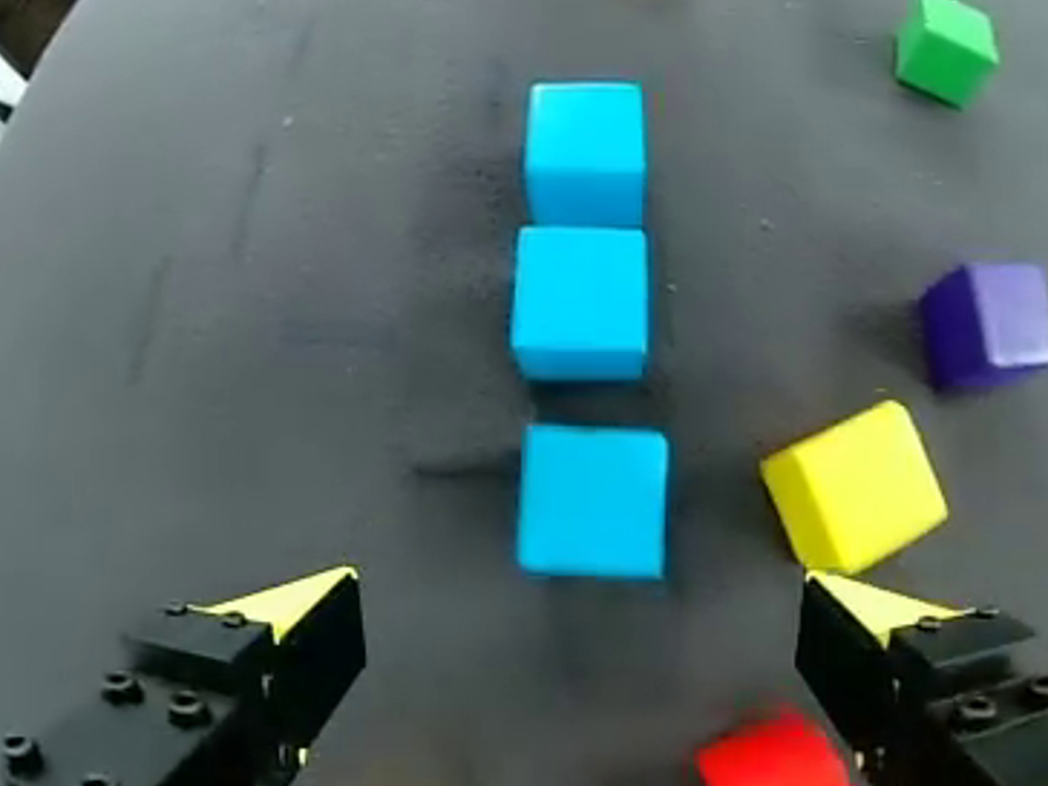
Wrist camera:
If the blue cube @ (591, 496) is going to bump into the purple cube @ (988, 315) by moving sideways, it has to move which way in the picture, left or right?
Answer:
Right
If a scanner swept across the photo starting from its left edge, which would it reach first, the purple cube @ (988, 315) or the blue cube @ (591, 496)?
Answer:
The blue cube
